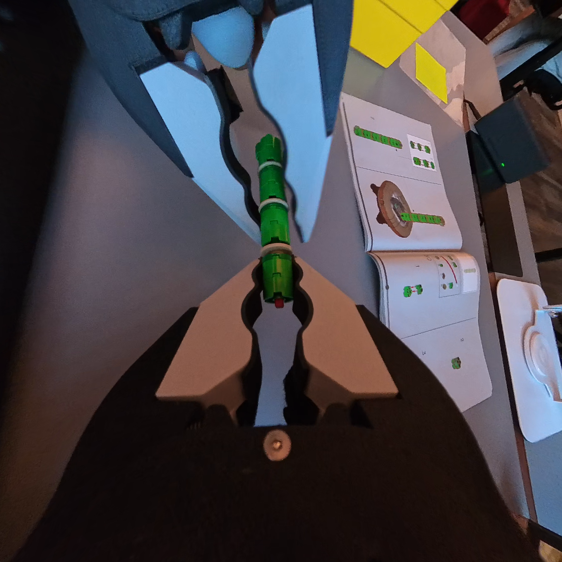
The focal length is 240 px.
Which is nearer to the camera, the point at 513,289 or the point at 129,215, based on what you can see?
the point at 129,215

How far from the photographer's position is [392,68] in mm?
337

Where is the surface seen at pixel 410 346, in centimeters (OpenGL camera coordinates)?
(13.9, -7.0, -25.2)

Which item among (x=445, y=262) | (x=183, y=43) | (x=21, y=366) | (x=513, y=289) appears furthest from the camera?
(x=513, y=289)

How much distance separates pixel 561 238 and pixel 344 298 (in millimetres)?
3944

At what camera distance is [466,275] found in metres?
0.29

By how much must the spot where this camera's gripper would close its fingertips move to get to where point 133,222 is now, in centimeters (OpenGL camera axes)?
(-9.9, 2.6, -0.7)

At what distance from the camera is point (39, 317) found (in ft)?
0.43

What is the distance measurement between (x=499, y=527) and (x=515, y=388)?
1.351ft

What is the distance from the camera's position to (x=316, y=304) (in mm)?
95

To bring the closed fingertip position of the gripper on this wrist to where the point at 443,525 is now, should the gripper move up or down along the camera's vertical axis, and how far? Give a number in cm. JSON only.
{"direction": "down", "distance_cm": 5.5}

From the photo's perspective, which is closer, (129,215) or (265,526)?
(265,526)

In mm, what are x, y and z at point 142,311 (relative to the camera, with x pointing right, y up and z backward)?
(-90, -20, -154)

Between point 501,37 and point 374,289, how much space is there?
2.87 metres

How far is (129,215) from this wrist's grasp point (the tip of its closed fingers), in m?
0.11

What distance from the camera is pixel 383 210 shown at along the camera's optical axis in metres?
0.27

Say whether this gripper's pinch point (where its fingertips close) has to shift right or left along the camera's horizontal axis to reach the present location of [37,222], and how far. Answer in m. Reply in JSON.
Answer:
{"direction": "left", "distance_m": 0.136}

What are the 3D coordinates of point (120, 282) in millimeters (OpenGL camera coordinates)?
(-103, -1, -151)

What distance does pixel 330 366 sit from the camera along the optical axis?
0.07 m

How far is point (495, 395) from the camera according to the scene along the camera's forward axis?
308 millimetres

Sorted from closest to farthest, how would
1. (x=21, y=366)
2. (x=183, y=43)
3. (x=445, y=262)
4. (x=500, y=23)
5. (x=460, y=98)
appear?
(x=183, y=43) < (x=21, y=366) < (x=445, y=262) < (x=460, y=98) < (x=500, y=23)

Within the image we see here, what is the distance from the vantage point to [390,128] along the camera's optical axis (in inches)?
12.17

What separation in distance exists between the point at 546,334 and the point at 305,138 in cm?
53.3

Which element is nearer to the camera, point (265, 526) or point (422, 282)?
point (265, 526)

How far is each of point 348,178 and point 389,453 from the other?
0.26 m

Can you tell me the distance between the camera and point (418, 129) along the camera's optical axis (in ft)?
1.11

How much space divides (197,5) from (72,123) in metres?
0.13
